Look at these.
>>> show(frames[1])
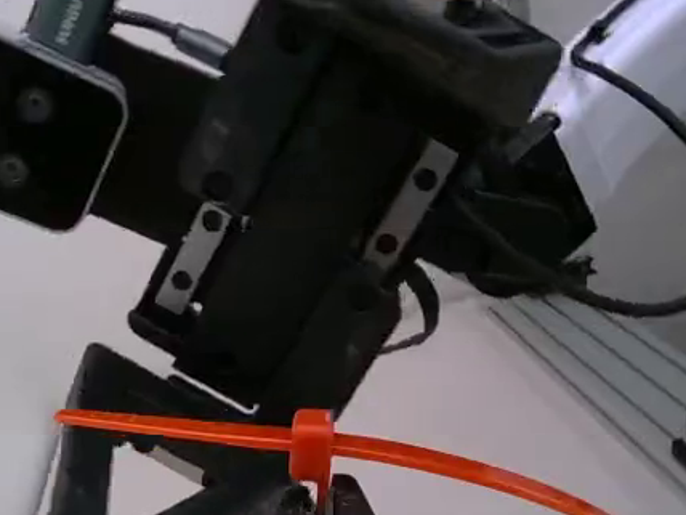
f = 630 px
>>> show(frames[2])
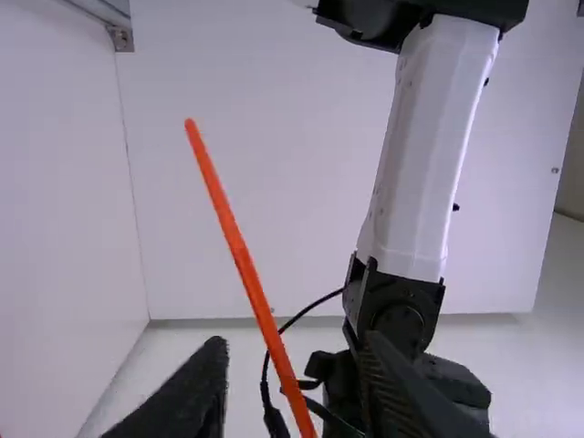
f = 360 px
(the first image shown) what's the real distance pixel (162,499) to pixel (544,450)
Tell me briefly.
Around 44.6 cm, point to point.
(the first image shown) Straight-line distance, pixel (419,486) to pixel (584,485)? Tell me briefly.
Looks like 16.6 cm.
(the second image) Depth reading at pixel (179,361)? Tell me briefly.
Roughly 78.2 cm.
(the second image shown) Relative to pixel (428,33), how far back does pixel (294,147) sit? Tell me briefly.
About 54.0 cm further away.
